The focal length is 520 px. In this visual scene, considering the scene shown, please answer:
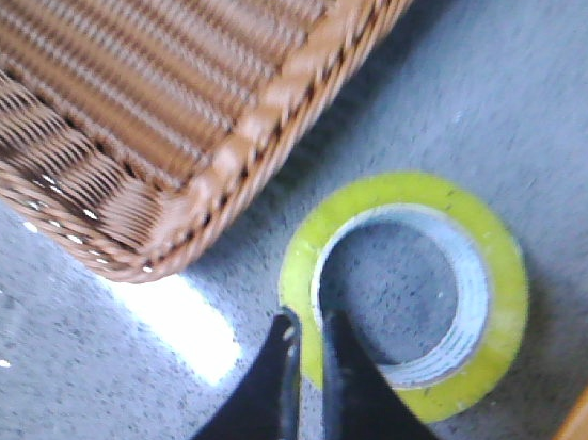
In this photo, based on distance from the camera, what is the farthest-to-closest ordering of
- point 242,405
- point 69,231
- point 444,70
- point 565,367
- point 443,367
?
point 444,70 > point 565,367 > point 443,367 > point 69,231 > point 242,405

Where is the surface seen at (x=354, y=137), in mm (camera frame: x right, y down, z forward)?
(34, -46, 289)

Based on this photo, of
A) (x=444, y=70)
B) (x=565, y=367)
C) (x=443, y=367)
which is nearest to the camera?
(x=443, y=367)

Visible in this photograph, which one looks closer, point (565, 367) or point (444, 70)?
point (565, 367)

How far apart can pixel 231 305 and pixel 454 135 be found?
0.15m

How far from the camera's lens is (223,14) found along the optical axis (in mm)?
282

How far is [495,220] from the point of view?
0.23 m

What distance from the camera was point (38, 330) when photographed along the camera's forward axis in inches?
11.23

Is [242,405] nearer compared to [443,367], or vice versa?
[242,405]

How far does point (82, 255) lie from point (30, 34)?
0.14 metres

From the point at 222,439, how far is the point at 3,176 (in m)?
0.20

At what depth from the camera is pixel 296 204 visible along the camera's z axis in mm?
286

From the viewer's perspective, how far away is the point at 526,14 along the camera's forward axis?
29.2 centimetres

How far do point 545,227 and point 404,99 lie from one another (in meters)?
0.10

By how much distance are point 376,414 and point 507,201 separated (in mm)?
236

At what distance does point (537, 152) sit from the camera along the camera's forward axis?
28.5cm

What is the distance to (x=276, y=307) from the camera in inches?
11.08

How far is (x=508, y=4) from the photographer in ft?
0.96

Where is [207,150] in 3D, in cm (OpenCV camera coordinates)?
(-4.5, -3.6, 27.3)

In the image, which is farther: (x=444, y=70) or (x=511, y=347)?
(x=444, y=70)

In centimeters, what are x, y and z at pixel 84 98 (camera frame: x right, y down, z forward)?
(-11.1, -6.5, 28.1)

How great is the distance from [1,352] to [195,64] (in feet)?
0.61

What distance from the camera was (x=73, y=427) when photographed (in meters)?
0.28
